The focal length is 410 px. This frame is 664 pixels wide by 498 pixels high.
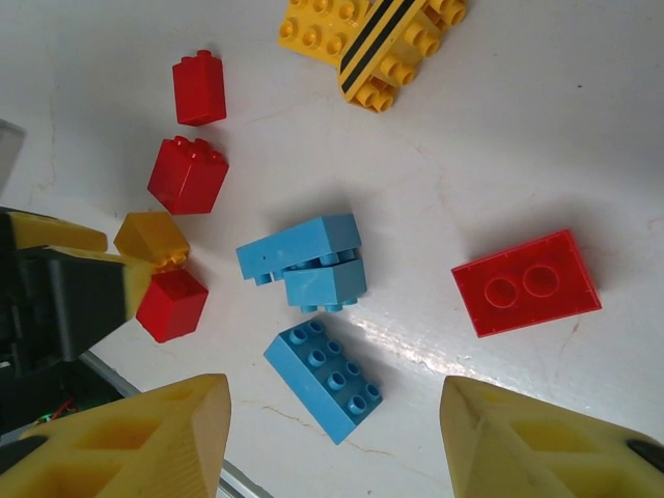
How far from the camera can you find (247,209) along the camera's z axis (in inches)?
10.56

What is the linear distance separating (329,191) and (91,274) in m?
0.136

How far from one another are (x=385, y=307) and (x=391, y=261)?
0.084 feet

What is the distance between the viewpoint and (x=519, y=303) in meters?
0.164

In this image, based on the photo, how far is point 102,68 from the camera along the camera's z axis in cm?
34.0

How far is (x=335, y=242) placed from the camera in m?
0.204

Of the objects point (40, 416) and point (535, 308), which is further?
point (40, 416)

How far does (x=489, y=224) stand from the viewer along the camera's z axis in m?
0.188

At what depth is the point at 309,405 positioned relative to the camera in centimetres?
21.8

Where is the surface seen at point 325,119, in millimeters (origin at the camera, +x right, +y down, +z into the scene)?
(-3, -73, 229)

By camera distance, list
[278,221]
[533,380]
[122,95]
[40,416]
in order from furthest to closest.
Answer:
[40,416] → [122,95] → [278,221] → [533,380]

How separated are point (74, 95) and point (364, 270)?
326 mm

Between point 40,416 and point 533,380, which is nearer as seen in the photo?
point 533,380

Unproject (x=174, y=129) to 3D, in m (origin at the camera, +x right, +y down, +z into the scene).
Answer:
(-0.114, -0.088, 0.298)

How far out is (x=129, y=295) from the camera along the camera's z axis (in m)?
0.238

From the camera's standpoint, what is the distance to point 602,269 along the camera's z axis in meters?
0.166

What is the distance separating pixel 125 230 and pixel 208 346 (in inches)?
4.08
